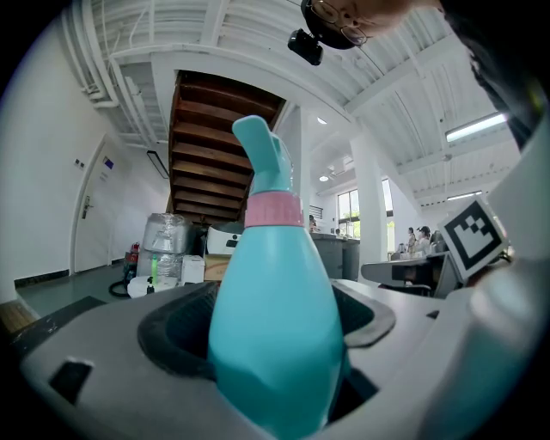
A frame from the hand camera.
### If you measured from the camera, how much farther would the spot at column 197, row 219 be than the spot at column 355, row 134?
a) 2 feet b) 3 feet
b

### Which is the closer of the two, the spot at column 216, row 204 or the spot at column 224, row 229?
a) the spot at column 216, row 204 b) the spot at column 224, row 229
b

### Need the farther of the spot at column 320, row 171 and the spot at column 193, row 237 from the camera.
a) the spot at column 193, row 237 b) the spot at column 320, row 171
b

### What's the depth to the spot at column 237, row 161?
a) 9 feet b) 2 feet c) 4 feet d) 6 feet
d

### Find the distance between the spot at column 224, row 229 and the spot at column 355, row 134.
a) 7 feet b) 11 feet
a

